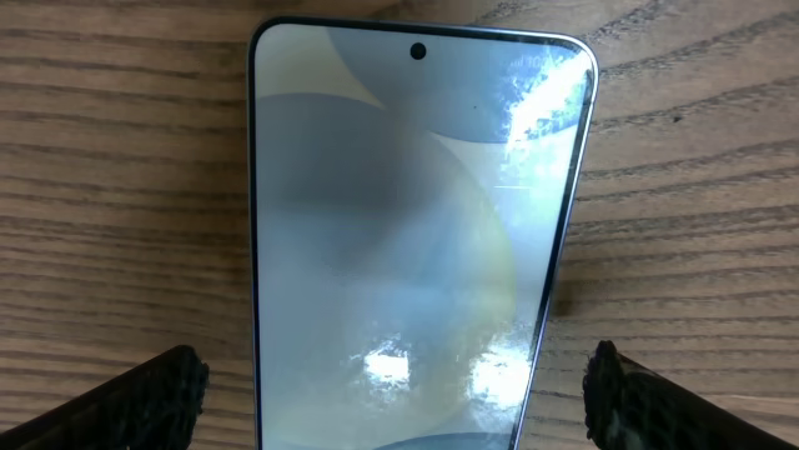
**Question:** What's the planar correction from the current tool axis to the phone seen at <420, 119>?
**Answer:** 0.5 cm to the right, then 5.4 cm up.

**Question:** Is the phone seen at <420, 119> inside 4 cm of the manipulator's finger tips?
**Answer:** Nope.

